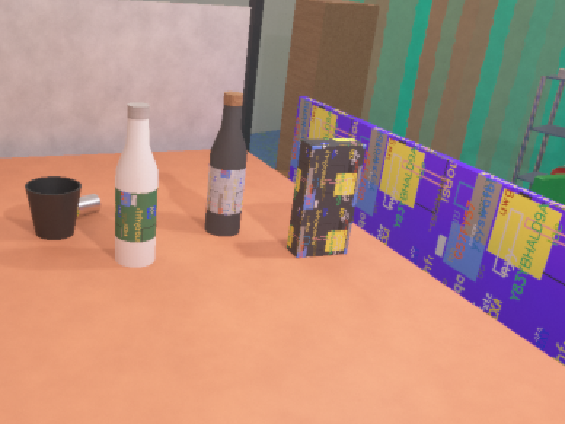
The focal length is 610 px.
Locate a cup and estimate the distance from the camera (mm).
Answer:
[53, 207], 893 mm

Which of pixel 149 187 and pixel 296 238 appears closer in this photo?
pixel 149 187

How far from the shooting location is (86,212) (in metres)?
1.013

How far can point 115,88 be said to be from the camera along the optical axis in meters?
1.371

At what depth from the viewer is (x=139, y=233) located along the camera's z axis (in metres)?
0.855

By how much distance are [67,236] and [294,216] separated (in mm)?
358

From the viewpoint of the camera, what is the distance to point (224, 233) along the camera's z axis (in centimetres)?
101.1

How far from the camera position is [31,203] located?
897mm

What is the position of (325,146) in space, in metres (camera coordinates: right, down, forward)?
(0.061, -0.095, 0.912)

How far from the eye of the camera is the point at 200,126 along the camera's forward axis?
4.940ft

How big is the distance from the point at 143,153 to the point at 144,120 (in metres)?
0.045

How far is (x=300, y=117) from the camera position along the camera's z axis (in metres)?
1.565

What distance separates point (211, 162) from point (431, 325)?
41.3 cm

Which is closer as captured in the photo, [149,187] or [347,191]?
[149,187]

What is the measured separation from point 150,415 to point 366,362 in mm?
268

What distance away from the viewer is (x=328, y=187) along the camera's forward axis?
94.2 cm

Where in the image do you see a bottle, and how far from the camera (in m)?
(136, 193), 0.832 m

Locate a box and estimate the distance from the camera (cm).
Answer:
(325, 195), 94.6 cm

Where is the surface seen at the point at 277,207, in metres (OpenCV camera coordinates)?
(-0.011, -0.008, 1.168)
